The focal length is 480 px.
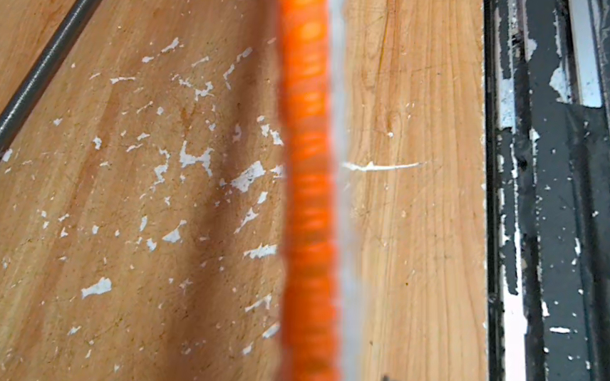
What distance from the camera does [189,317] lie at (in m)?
0.282

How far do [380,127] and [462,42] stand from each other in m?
0.081

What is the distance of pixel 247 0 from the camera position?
0.371 metres

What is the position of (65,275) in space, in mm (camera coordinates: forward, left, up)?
(310, 150, -48)

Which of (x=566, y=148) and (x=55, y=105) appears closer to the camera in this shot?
(x=566, y=148)

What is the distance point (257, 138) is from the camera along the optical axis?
319 millimetres

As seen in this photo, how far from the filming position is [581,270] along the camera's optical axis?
249 millimetres

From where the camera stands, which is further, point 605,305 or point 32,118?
point 32,118

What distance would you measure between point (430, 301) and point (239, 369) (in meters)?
0.106

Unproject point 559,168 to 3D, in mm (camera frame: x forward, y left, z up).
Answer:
(269, -144, 13)

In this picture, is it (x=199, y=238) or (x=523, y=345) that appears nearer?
(x=523, y=345)

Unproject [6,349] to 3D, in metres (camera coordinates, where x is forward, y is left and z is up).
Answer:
(0.299, 0.178, -0.087)

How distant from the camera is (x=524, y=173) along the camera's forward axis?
10.77 inches

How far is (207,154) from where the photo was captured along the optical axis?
1.060ft

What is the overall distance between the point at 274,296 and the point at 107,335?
0.330 feet

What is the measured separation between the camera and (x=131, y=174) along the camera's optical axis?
329mm

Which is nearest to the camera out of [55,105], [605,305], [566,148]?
[605,305]

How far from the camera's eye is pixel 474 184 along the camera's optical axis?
27.5 cm

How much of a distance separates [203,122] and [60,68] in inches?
5.76

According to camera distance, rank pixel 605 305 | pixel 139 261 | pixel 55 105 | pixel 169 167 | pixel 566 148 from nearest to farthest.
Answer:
1. pixel 605 305
2. pixel 566 148
3. pixel 139 261
4. pixel 169 167
5. pixel 55 105

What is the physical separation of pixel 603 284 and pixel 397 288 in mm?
102

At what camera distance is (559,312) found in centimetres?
24.3

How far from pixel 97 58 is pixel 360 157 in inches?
9.15
